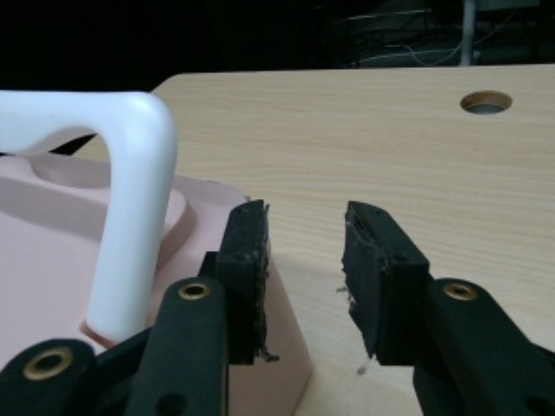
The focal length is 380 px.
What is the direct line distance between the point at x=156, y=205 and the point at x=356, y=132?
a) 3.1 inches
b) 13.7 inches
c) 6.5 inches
b
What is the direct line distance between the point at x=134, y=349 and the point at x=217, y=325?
0.7 inches
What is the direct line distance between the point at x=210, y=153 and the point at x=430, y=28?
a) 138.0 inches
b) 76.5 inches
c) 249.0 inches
b
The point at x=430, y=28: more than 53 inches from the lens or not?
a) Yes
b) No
a
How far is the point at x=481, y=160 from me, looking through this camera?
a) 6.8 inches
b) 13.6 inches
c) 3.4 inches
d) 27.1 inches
b
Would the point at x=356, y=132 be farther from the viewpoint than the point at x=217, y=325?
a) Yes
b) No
a
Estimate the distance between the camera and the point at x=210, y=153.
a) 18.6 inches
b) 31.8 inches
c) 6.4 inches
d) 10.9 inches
a
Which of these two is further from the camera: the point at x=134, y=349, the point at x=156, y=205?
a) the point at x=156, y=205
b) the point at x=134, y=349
a
